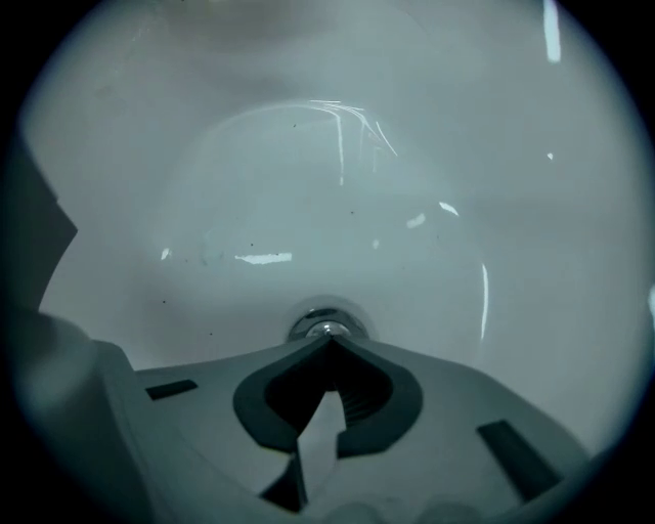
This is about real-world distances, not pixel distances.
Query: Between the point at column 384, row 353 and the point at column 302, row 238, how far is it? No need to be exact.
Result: approx 157 millimeters
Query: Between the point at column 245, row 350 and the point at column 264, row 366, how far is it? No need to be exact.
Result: approx 156 millimeters
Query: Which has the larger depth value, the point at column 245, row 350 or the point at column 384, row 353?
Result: The point at column 245, row 350, it's more distant.
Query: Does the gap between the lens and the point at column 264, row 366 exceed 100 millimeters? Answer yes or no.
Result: No
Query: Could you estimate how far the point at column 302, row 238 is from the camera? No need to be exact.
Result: It's roughly 196 millimeters from the lens.
